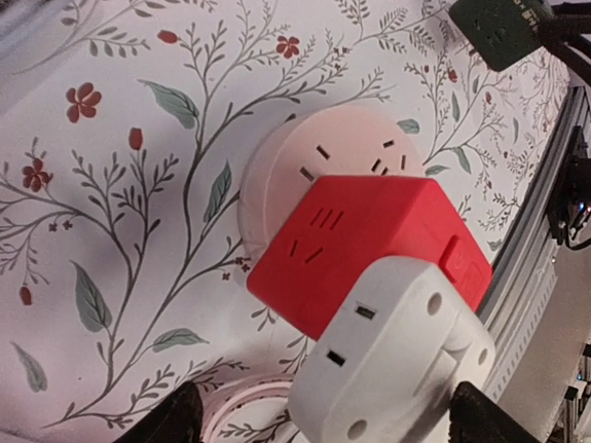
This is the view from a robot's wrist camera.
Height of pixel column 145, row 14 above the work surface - 0 millimetres
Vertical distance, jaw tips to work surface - 83 millimetres
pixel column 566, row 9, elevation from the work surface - 95 millimetres
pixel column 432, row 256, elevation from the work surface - 87 millimetres
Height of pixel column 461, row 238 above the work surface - 89 millimetres
